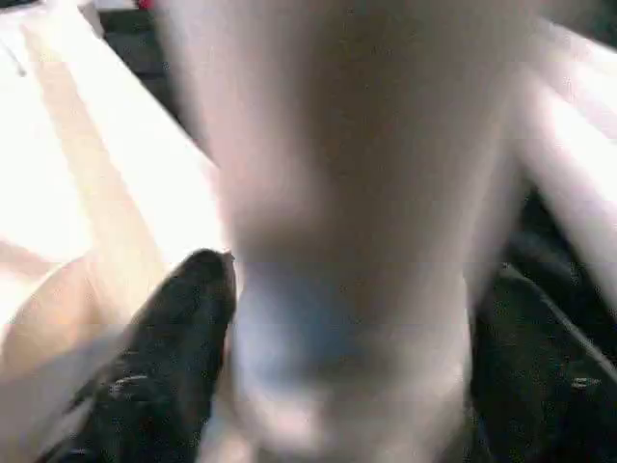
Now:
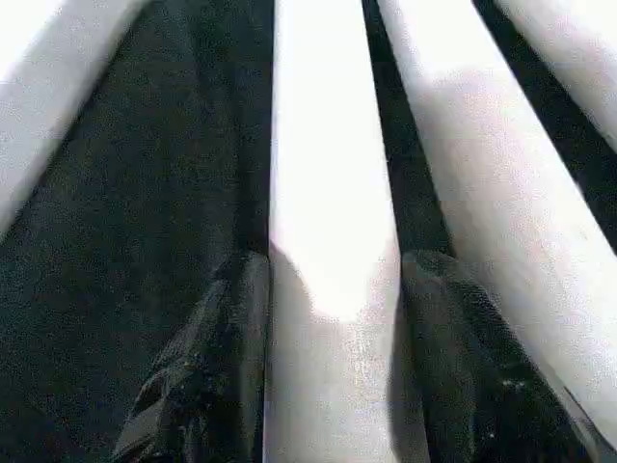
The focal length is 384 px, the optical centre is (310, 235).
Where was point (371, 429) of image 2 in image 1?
out of view
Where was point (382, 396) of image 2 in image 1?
out of view
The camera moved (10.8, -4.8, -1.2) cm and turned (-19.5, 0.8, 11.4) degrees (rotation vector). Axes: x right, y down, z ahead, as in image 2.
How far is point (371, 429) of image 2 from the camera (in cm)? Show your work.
Same point in image 1: out of view, so can't triangulate
Depth ≈ 9.2 cm
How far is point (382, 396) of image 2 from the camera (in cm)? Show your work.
Same point in image 1: out of view, so can't triangulate
Depth ≈ 9.6 cm
